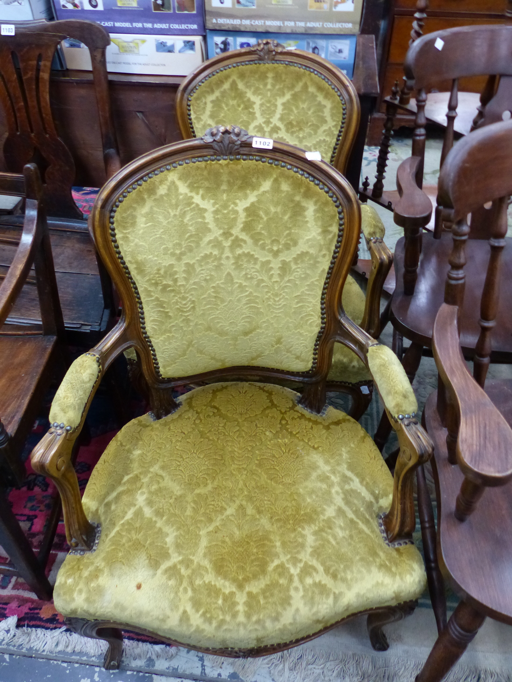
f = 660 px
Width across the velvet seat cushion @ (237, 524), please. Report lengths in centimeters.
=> 55.2 cm
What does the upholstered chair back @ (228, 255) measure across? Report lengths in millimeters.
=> 454 mm
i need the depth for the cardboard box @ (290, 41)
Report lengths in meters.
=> 1.807 m
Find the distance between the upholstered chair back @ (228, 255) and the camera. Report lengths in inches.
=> 46.3 in
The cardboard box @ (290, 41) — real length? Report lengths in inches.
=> 16.0 in
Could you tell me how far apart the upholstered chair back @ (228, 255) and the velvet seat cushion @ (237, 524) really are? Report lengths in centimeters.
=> 46.7 cm
